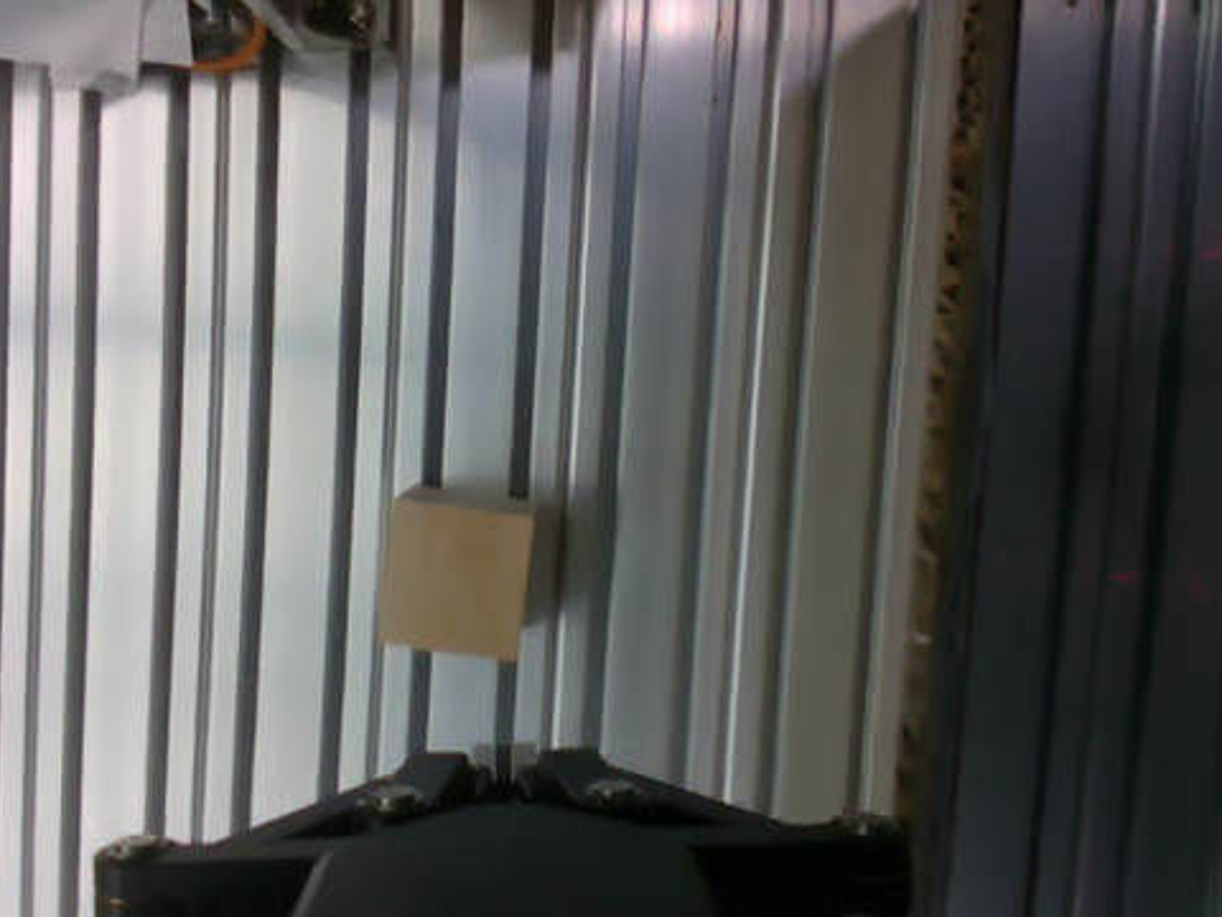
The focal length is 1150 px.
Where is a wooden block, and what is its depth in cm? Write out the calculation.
Position in the image: (456, 574)
Edges: (446, 650), (467, 496)
Apparent span = sqrt((467 - 446)^2 + (650 - 496)^2) = 155 px
Physical span ≈ 6.3 cm
Depth = focal length * physical span / apparent span = 1150 * 6.3 / 155 = 46.7 cm
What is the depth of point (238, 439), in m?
0.522
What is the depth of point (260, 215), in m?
0.514
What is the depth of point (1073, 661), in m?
0.512
